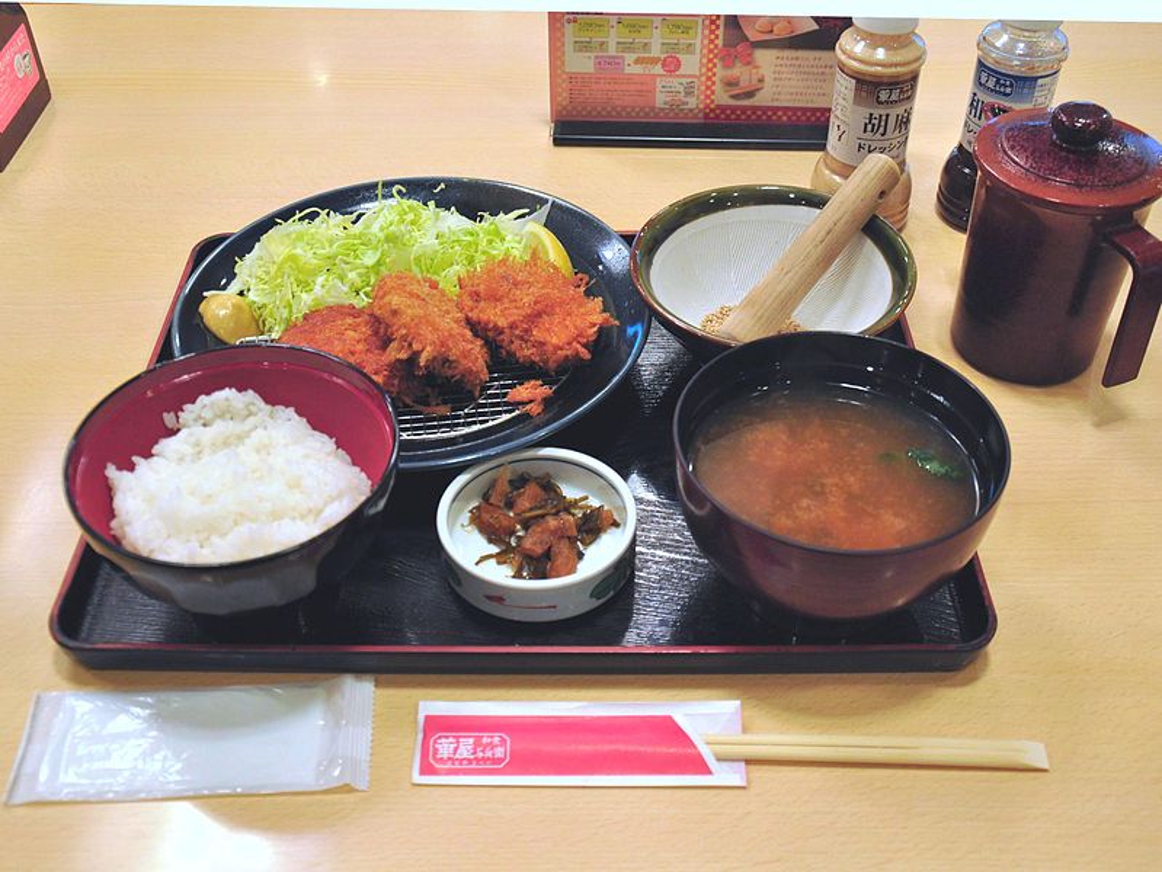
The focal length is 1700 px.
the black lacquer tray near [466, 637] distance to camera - 64.3 cm
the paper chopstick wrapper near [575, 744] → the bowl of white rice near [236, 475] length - 15.9 cm
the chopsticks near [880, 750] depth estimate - 60.7 cm
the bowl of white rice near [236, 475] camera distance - 62.9 cm
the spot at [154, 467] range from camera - 63.3 cm
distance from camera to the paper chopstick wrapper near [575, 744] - 61.3 cm
